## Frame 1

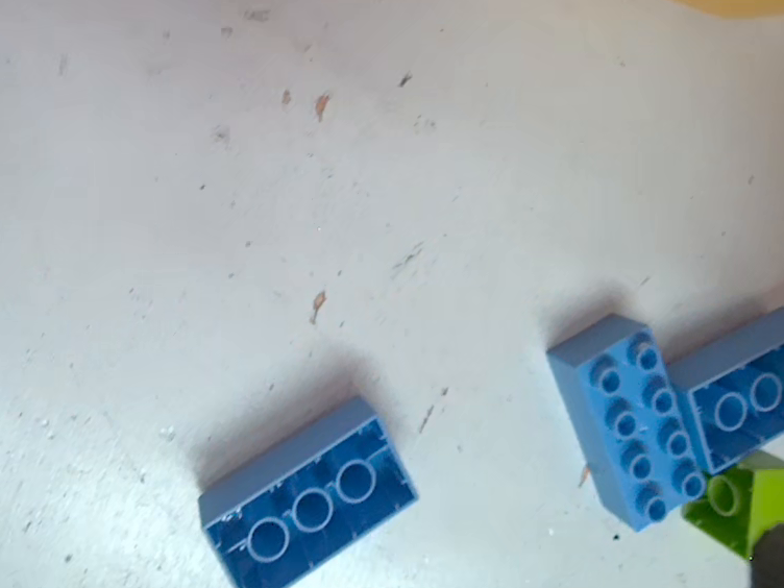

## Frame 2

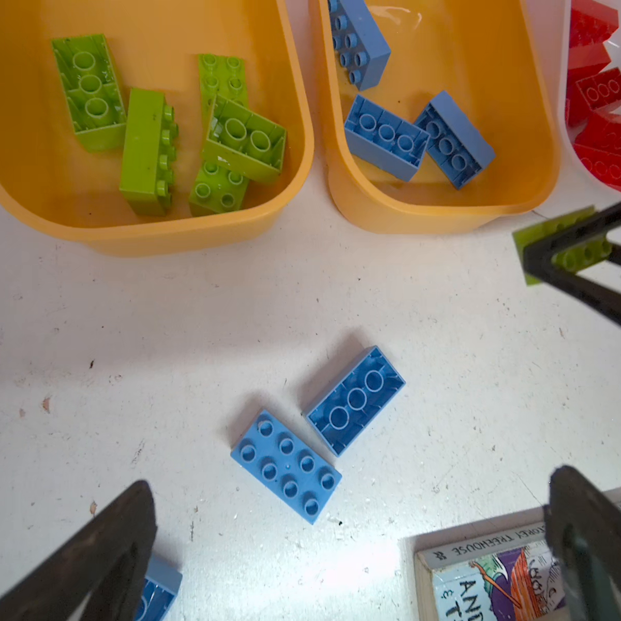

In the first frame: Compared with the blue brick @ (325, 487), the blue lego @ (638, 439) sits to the right in the photo.
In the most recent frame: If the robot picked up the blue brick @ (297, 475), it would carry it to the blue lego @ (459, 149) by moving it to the right in the frame.
